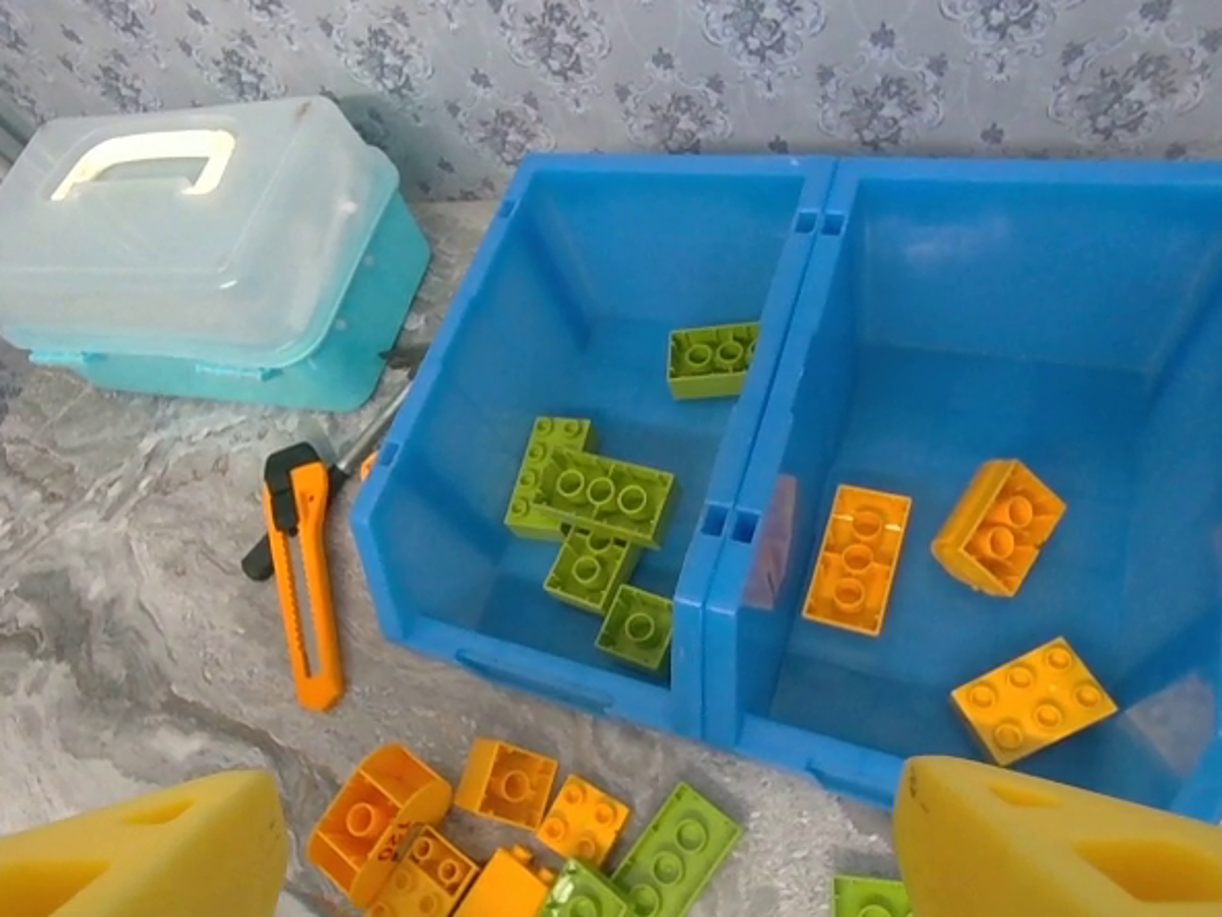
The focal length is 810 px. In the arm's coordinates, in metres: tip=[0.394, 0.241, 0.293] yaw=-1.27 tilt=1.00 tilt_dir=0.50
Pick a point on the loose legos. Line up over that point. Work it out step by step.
Loose legos: at (508, 779)
Where the gripper would land: (797, 912)
Gap right in the image ~ -0.117 m
Gap up in the image ~ 0.057 m
Image right, in the arm's axes = (cos(yaw), sin(yaw)) = (cos(-1.27), sin(-1.27)) = (0.296, -0.955)
Image up, in the arm's axes = (-sin(yaw), cos(yaw)) = (0.955, 0.296)
Move = gap right * image right + gap up * image up = -0.117 * (0.296, -0.955) + 0.057 * (0.955, 0.296) = (0.020, 0.129) m
New position = tip + move = (0.394, 0.241) + (0.020, 0.129) = (0.414, 0.370) m
Distance to move = sqrt(0.020**2 + 0.129**2) = 0.131 m
Lined up before moving (within 0.02 m)? 0.131 >= 0.02, so no
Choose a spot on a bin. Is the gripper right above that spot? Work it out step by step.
Bin: at (733, 550)
Where the gripper would land: (797, 912)
Gap right in the image ~ 0.005 m (measured parallel to the ground, though from here the point appears left of the landing spot)
Gap up in the image ~ 0.105 m
Image right, in the arm's axes = (cos(yaw), sin(yaw)) = (cos(-1.27), sin(-1.27)) = (0.296, -0.955)
Image up, in the arm's axes = (-sin(yaw), cos(yaw)) = (0.955, 0.296)
Move = gap right * image right + gap up * image up = 0.005 * (0.296, -0.955) + 0.105 * (0.955, 0.296) = (0.102, 0.026) m
New position = tip + move = (0.394, 0.241) + (0.102, 0.026) = (0.496, 0.267) m
Distance to move = sqrt(0.102**2 + 0.026**2) = 0.105 m
Lined up (within 0.02 m)? 0.105 >= 0.02, so no
